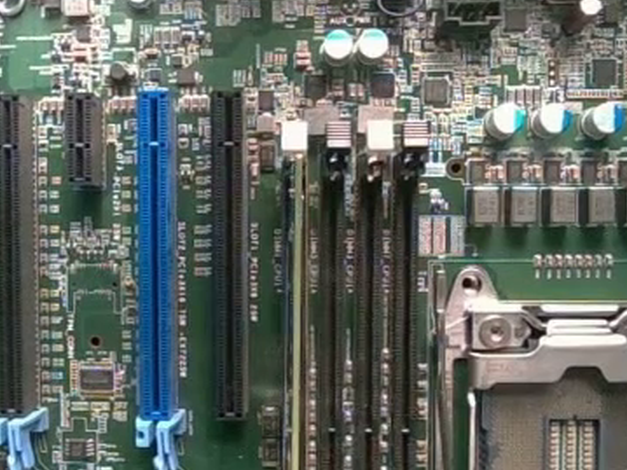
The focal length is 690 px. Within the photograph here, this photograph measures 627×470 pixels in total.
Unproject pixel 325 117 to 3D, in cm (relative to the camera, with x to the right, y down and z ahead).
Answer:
(0.3, -3.3, 19.4)

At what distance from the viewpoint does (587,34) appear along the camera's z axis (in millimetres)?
201

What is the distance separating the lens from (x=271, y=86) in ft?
0.652

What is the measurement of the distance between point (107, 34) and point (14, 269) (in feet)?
0.241

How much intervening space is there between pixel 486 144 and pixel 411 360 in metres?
0.065

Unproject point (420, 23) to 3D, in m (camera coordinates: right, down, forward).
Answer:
(0.030, -0.060, 0.200)

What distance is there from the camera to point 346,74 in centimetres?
19.9

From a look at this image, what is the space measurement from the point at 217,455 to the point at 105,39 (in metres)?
0.126

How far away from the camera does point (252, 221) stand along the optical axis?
199mm

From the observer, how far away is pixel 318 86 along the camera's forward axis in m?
0.199

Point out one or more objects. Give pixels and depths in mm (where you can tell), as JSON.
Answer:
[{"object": "empty processor socket", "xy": [571, 442], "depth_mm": 198}, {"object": "ram", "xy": [296, 357]}]

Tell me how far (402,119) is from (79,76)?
9.4 centimetres

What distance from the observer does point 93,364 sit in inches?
7.77

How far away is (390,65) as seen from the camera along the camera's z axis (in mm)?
199

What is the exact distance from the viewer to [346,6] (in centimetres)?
19.9
